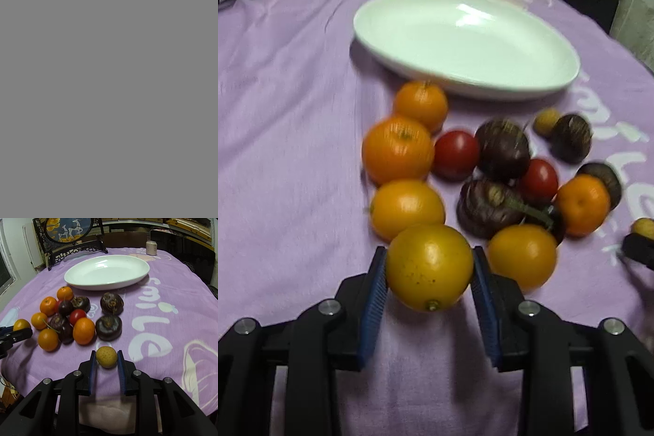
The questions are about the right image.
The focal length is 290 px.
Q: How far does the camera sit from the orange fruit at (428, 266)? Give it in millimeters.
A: approx. 97 mm
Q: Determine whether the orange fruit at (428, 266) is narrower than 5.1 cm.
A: yes
